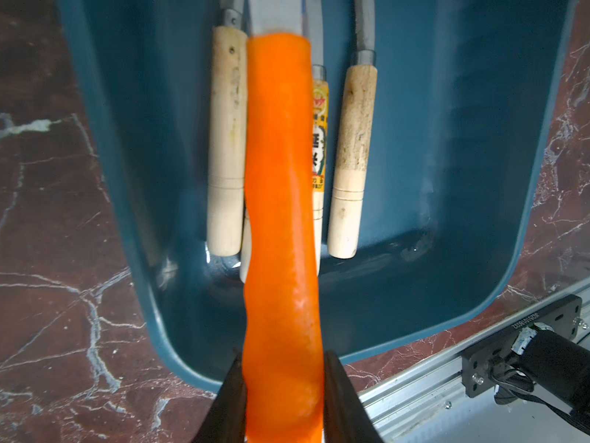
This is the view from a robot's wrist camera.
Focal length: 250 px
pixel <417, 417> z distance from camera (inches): 12.6
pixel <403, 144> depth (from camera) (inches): 8.4
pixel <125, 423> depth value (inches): 7.8
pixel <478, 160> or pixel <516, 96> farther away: pixel <478, 160>
